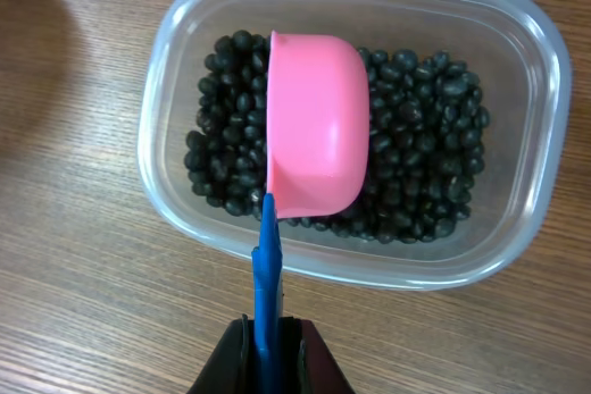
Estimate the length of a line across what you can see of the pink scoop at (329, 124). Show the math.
Real size: about 3.6 cm
Edge pixels: (267, 124), (368, 124)
Apparent size = 368 - 267 = 101 px
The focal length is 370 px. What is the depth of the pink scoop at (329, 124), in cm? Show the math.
Depth = focal length * real size / apparent size = 370 * 3.6 / 101 = 13.2 cm
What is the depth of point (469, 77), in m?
0.16
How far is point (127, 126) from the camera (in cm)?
23.5
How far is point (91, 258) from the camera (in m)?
0.24
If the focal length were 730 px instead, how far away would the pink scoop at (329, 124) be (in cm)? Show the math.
Depth = focal length * real size / apparent size = 730 * 3.6 / 101 = 26.0 cm
